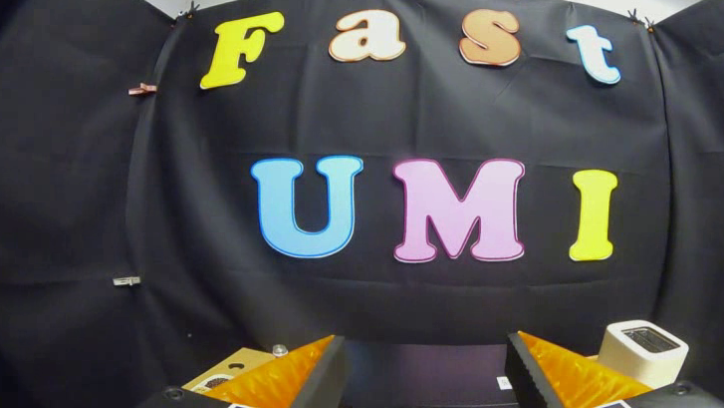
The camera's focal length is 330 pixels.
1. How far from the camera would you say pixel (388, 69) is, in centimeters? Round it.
91 cm
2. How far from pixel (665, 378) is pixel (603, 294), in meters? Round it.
0.49 m
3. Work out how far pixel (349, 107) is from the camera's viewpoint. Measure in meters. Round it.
0.91 m
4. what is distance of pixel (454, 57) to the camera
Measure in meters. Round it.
0.88 m
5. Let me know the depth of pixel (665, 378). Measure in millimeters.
307 mm
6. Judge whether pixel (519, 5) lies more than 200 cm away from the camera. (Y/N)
N
